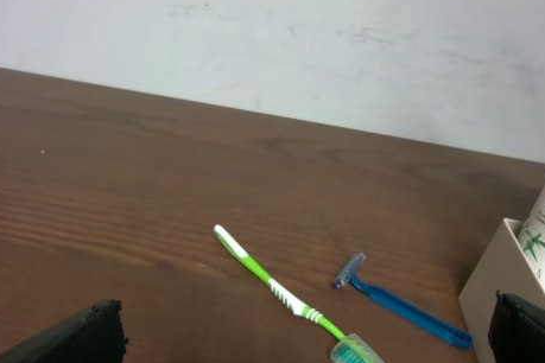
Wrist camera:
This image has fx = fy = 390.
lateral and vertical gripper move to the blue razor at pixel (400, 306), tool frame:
8.4 cm right; 16.3 cm down
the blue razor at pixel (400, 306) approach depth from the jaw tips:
17.1 cm
